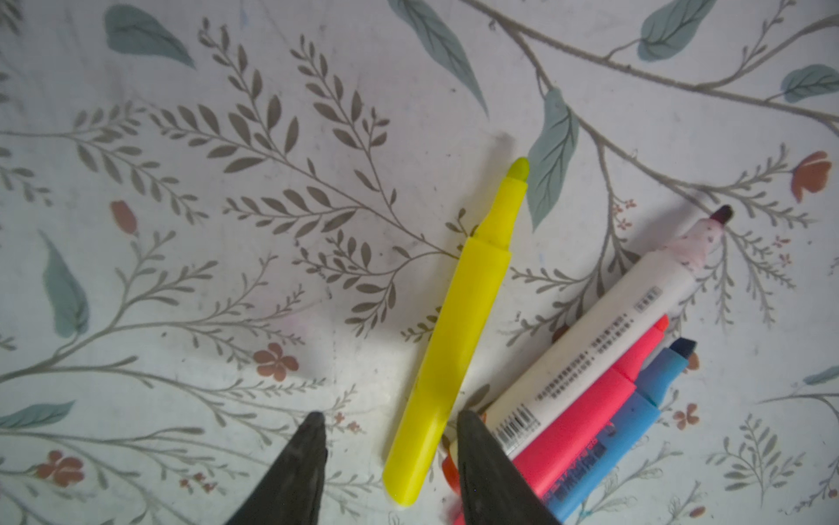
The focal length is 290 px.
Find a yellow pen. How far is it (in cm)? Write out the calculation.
Location: (459, 327)
Edges: (396, 502), (522, 158)
Apparent size = sqrt((522 - 396)^2 + (502 - 158)^2) = 366 px
Physical size: about 11.9 cm
Depth = focal length * physical size / apparent size = 290 * 11.9 / 366 = 9.4 cm
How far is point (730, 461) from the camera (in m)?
0.13
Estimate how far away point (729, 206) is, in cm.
9.7
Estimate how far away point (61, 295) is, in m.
0.10
